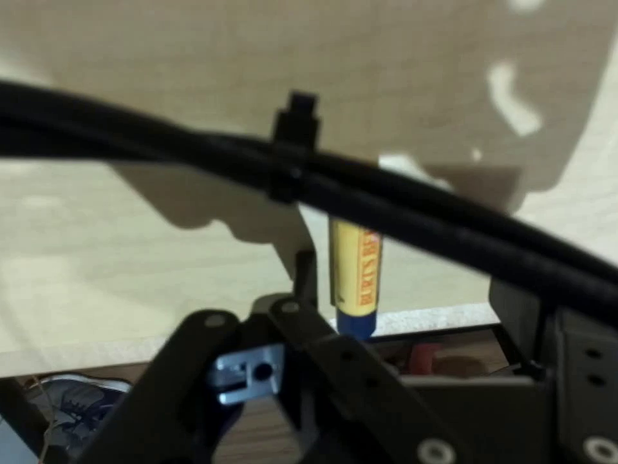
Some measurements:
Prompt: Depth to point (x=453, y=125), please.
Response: Roughly 0.137 m.

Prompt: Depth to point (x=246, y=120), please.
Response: Roughly 0.130 m.

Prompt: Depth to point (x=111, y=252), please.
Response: Roughly 0.155 m.

